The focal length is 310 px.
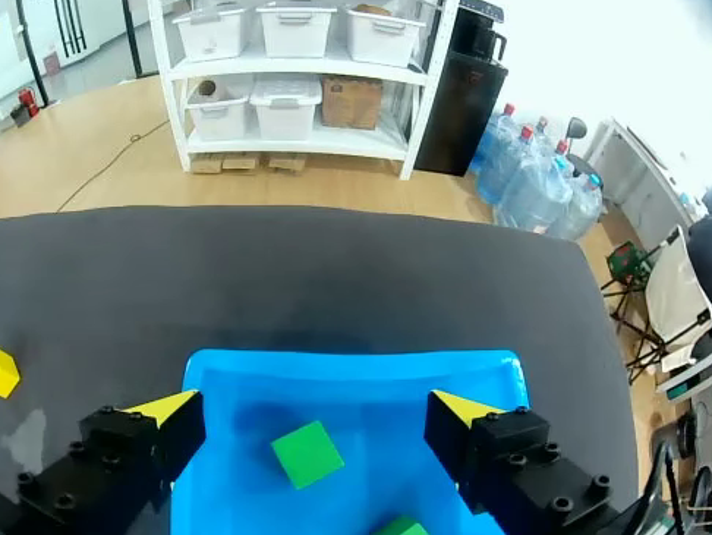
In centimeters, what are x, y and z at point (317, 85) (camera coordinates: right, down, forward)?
(-15.9, -84.3, 124.8)

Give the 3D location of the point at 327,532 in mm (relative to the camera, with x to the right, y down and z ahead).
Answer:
(-13, 159, 135)

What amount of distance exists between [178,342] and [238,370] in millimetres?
104

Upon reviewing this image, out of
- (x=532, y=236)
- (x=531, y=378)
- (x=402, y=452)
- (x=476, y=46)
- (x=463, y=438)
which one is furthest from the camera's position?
(x=476, y=46)

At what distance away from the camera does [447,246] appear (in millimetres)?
289

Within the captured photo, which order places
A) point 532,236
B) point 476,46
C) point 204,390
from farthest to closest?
point 476,46, point 532,236, point 204,390

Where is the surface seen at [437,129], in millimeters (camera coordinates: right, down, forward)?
(405, -673, 1375)

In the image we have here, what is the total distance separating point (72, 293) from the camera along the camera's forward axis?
0.193m

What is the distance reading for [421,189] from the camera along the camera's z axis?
1.501 metres

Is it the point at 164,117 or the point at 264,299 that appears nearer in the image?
the point at 264,299

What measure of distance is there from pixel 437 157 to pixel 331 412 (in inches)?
61.21

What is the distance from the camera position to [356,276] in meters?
0.252

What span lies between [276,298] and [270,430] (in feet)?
0.325

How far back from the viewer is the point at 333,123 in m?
1.409

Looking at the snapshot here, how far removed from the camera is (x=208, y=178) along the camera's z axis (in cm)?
136.4

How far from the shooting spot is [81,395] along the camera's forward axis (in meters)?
0.149

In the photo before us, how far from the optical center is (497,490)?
5.6 cm

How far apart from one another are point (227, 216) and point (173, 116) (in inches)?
51.00

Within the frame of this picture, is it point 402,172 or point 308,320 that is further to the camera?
point 402,172

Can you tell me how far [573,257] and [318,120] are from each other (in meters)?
1.388

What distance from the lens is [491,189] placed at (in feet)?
4.822

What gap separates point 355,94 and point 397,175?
0.466 meters

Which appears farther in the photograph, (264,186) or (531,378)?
(264,186)
